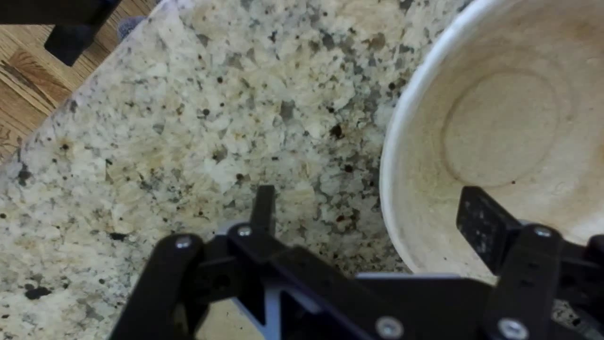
The depth of point (496, 266) is one hundred thirty-three millimetres.
The distance separating point (201, 133) and point (56, 281) is roughly one hundred fifty-five millimetres.
From the camera's viewpoint, the closer of point (548, 319) and point (332, 54) is point (548, 319).
A straight line from point (380, 110) to point (117, 151) would be one hundred seventy-two millimetres long.
Point (56, 281) appears at a camera distance of two hundred fifty millimetres.
